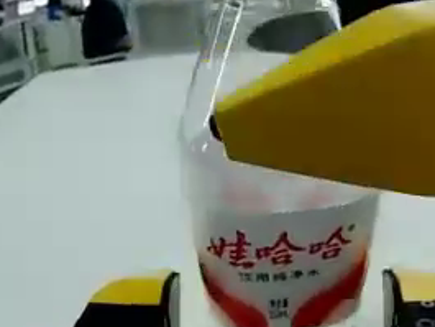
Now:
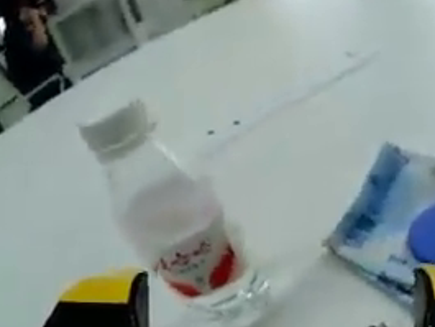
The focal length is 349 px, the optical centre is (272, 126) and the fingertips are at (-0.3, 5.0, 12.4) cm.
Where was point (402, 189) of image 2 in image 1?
out of view
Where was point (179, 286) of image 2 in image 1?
[231, 304]
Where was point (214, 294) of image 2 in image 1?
out of view
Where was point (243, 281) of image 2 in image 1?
out of view
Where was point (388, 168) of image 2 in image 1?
out of view
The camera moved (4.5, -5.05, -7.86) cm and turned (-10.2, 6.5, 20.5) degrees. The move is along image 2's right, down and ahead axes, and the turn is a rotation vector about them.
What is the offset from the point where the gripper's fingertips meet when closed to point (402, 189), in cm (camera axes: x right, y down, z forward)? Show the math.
Match in image 1: out of view, so can't triangulate
Depth by eye ≈ 26.4 cm
Right of the camera ≈ 10.5 cm
Down from the camera ≈ 5.1 cm
From the fingertips = (right, down, depth) − fingertips = (10.5, 5.1, 26.4) − (-0.3, 5.0, 12.4) = (10.8, 0.1, 14.0) cm
Between the fingers? no
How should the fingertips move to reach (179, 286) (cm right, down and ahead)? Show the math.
Match in image 1: (231, 304)
Lens distortion: too large to triangulate
Depth by eye ≈ 17.1 cm
Right of the camera ≈ -5.0 cm
Down from the camera ≈ 8.7 cm
From the fingertips = (right, down, depth) − fingertips = (-5.0, 8.7, 17.1) − (-0.3, 5.0, 12.4) = (-4.7, 3.7, 4.7) cm
Between the fingers? no
